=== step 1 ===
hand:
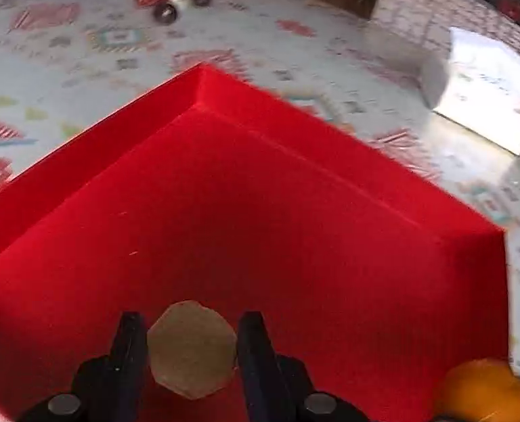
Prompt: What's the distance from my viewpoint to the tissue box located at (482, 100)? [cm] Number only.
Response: 40.9

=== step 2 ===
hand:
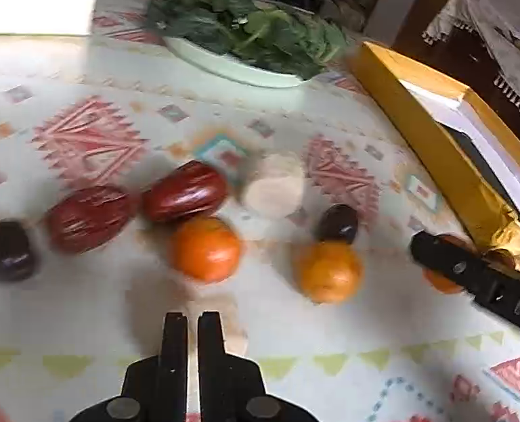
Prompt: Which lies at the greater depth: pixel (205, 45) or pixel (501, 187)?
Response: pixel (501, 187)

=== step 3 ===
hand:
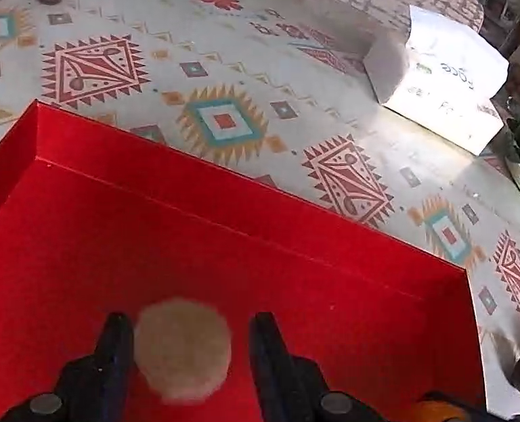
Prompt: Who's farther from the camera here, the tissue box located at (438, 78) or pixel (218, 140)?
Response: tissue box located at (438, 78)

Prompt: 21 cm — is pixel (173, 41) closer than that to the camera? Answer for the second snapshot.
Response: no

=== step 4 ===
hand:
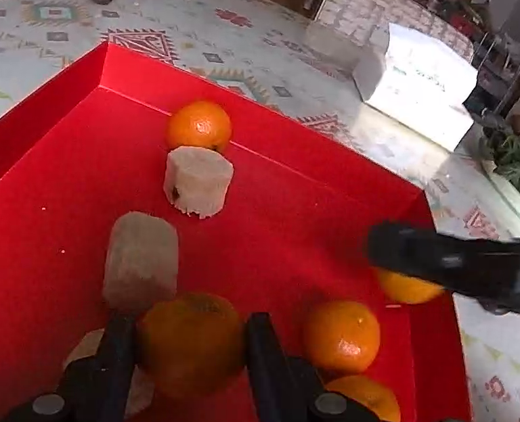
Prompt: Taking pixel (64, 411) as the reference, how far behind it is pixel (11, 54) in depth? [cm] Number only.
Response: 17.2

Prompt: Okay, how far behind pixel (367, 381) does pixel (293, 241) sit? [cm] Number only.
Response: 8.1

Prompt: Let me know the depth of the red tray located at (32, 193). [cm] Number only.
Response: 16.8

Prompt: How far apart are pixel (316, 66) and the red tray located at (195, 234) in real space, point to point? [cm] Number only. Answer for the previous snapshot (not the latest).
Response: 24.9

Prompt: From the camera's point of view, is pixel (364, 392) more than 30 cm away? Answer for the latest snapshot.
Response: no

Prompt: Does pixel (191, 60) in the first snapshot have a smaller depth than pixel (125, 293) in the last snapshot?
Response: no

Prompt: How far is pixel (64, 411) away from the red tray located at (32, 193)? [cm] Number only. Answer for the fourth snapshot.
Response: 12.7

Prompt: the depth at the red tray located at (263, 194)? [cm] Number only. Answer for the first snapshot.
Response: 23.9

